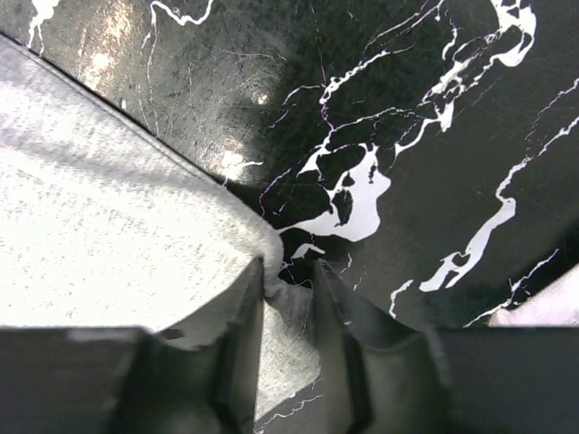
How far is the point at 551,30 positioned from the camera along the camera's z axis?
0.377 feet

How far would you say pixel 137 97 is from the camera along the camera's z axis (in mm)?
125

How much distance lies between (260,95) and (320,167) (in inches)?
1.34

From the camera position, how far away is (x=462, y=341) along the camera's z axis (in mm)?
32

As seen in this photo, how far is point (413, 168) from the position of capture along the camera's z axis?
0.134 metres

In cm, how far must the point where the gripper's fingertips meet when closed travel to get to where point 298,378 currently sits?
6.0

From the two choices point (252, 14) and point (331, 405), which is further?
point (252, 14)

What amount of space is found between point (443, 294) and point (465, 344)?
0.137m

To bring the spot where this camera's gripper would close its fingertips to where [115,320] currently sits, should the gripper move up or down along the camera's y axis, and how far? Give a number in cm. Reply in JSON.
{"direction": "down", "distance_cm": 2.6}

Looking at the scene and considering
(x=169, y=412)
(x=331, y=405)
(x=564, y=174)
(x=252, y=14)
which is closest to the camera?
(x=169, y=412)

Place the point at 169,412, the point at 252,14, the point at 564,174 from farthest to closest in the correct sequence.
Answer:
the point at 564,174 > the point at 252,14 > the point at 169,412

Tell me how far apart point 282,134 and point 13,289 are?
0.444 ft

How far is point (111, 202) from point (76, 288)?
49 mm

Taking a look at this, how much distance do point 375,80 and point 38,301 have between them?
0.169 meters

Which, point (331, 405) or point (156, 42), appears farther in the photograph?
point (156, 42)

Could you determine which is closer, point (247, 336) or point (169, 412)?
point (169, 412)

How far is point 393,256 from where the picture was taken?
0.150 metres

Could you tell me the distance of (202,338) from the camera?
0.225 ft

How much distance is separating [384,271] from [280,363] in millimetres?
64

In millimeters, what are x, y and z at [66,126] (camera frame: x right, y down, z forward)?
(-80, -34, 124)

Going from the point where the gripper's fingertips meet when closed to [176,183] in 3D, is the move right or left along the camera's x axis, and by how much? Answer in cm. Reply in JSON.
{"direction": "left", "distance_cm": 4.2}

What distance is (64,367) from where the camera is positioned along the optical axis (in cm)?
3.1

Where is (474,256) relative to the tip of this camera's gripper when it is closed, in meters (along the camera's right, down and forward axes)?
(0.079, -0.004, 0.000)

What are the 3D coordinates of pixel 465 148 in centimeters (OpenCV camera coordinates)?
(6.4, -2.7, 13.1)

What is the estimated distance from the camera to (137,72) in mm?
122

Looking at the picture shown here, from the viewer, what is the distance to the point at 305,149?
13.2 centimetres

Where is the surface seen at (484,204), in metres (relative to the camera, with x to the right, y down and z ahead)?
(0.076, -0.006, 0.140)
